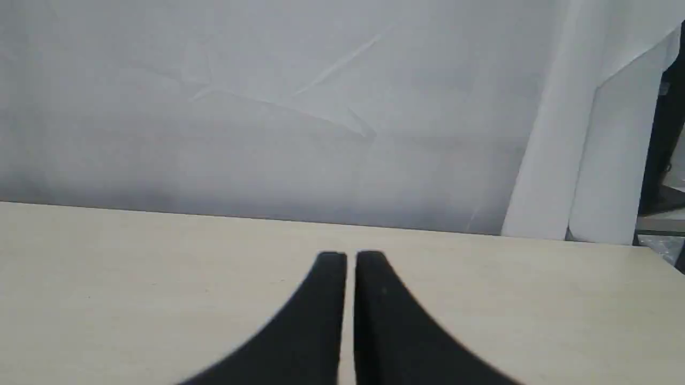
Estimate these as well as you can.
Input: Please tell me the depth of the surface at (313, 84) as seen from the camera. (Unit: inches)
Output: 26.4 inches.
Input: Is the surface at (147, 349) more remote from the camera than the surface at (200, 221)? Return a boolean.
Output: False
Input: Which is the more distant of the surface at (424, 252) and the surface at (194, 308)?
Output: The surface at (424, 252).
